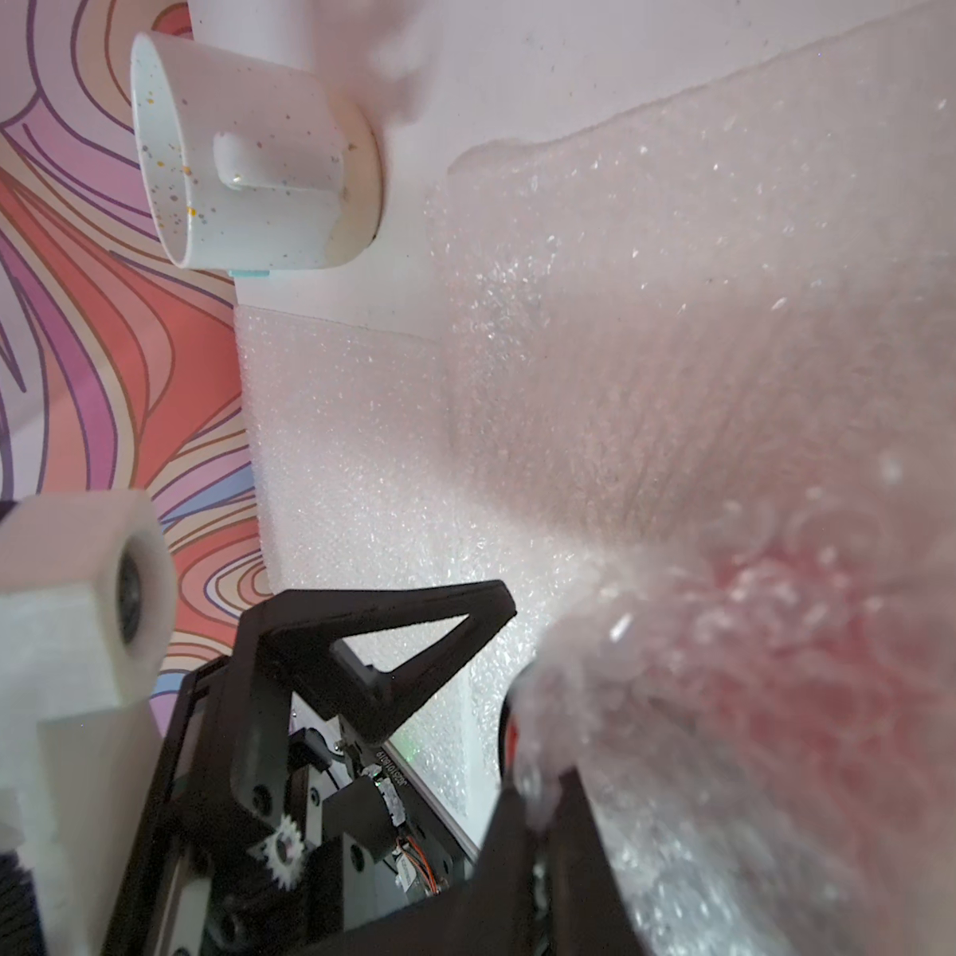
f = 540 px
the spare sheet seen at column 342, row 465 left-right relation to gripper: left
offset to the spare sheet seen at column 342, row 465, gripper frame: left 163 mm, down 88 mm, forward 309 mm
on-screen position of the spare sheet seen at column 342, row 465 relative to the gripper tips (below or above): above
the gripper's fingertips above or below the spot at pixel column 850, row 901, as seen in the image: above
